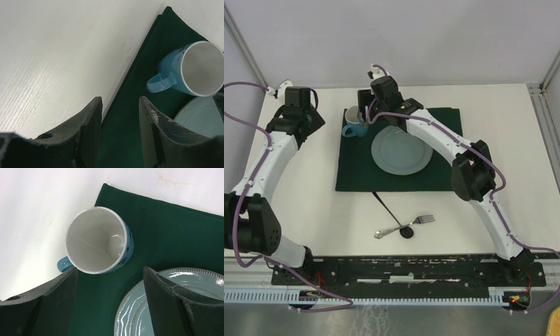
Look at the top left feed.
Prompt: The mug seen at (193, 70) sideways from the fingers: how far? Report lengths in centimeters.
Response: right by 13.2

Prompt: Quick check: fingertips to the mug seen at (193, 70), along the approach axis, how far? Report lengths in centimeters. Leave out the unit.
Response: 13.6

